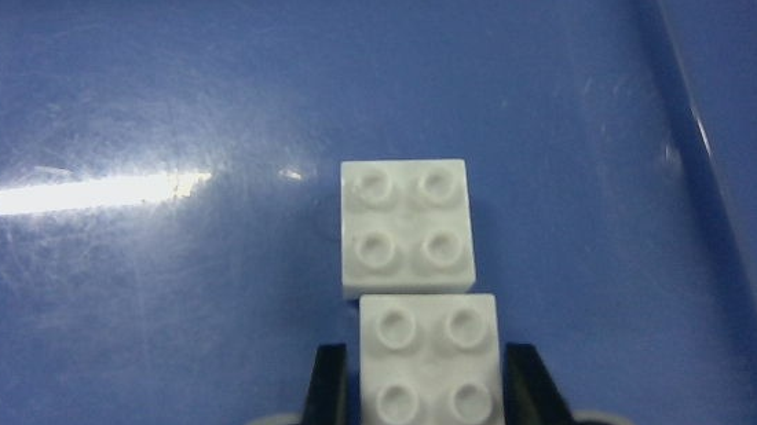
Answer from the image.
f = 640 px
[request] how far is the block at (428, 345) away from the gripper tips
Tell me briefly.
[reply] Measured at the fingertips, my distance to the block at (428, 345) is 2.0 cm.
